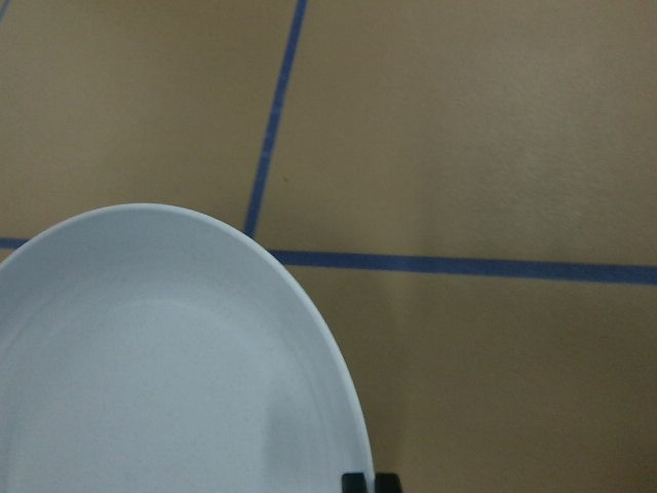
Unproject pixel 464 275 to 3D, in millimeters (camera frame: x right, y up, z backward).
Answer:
(76, -17, -269)

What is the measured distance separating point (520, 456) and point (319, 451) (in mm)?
106

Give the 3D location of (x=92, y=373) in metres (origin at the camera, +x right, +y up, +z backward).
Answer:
(-0.111, -0.060, -0.223)

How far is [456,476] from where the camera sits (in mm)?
231

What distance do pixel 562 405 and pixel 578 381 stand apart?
0.014m

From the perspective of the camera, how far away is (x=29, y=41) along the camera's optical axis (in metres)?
0.508

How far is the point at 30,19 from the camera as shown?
523 mm

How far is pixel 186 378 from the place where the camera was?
0.211 metres

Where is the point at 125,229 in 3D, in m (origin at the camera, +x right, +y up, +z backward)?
(-0.090, 0.007, -0.209)

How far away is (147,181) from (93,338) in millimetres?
180

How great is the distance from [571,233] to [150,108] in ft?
1.108

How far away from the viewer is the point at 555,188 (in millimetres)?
270

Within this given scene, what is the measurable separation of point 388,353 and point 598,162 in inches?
6.31

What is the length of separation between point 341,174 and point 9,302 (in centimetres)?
20.0

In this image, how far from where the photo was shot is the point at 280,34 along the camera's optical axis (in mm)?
382

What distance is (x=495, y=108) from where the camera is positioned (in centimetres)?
30.0

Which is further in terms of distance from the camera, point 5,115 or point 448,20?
point 5,115

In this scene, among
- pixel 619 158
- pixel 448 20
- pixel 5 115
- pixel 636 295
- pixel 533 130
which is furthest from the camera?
pixel 5 115

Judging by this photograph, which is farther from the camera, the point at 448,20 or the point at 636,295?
the point at 448,20

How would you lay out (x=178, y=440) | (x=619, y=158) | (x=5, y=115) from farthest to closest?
(x=5, y=115)
(x=619, y=158)
(x=178, y=440)

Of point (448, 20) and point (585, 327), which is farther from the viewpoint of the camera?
point (448, 20)

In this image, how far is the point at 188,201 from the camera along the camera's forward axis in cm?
35.4

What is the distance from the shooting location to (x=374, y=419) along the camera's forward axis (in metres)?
0.254
